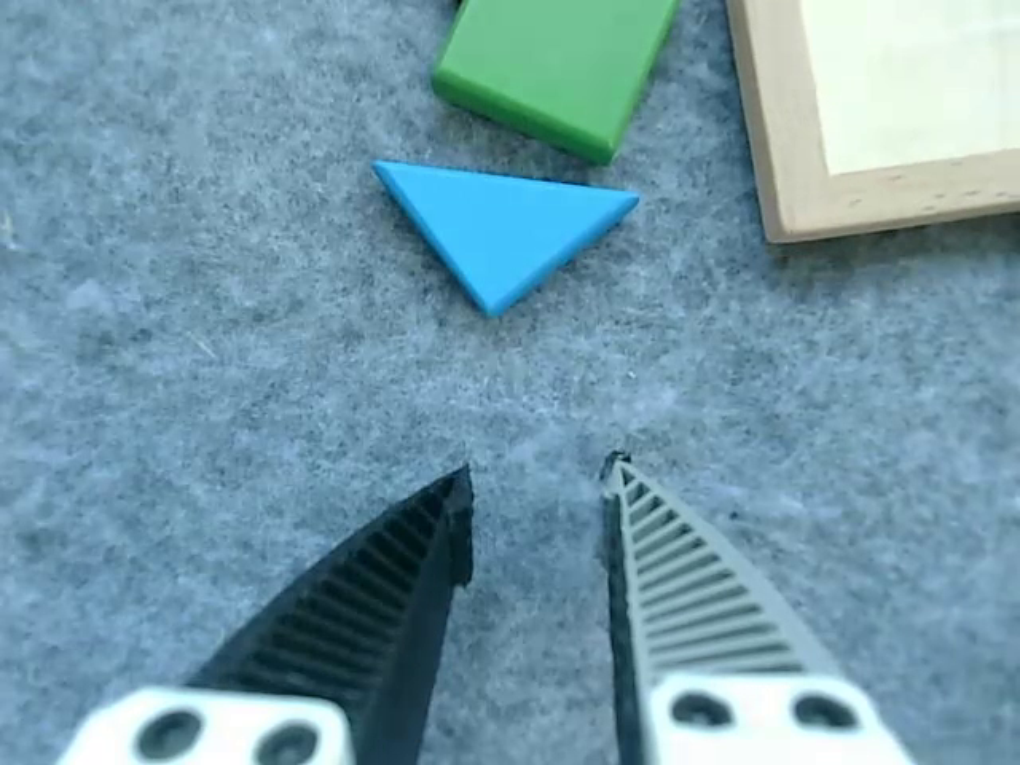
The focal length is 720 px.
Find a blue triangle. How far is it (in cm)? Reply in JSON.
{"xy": [502, 231], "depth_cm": 12.2}
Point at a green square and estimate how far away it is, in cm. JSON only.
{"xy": [558, 54], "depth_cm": 12.2}
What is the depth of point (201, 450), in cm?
12.7
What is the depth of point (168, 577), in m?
0.125
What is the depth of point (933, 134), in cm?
12.3
